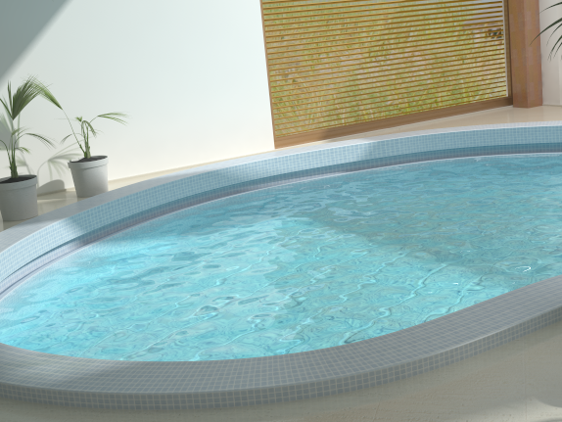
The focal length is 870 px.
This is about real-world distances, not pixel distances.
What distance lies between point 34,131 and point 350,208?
11.2 feet

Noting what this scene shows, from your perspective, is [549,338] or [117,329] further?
[117,329]

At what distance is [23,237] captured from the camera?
23.5 feet

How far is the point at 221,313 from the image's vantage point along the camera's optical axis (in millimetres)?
5877

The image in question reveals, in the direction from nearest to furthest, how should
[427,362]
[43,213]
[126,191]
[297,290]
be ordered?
1. [427,362]
2. [297,290]
3. [43,213]
4. [126,191]

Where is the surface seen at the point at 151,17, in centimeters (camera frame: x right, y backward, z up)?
(-144, -962, 215)

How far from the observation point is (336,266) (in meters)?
6.64

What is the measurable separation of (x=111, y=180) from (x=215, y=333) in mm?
4526

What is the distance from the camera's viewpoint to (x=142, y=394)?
13.0 ft

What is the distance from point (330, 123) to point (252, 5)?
8.10 meters

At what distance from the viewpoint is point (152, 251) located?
7.64 metres

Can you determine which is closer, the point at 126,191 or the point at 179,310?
the point at 179,310

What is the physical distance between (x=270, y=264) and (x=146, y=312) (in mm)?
1204

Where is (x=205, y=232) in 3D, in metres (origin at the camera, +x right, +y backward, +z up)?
(-0.70, -8.10, -0.20)

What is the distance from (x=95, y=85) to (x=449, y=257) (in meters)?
4.67

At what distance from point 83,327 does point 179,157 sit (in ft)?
14.3

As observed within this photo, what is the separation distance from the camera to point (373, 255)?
6.84 meters

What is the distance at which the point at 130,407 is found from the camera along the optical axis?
13.0ft

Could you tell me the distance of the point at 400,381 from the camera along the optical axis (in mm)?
3962

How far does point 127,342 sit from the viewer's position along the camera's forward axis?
18.2 ft

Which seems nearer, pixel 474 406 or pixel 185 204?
pixel 474 406

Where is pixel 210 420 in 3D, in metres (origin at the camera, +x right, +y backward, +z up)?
(-0.30, -3.79, -0.90)

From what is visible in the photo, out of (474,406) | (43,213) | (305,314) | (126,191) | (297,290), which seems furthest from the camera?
(126,191)
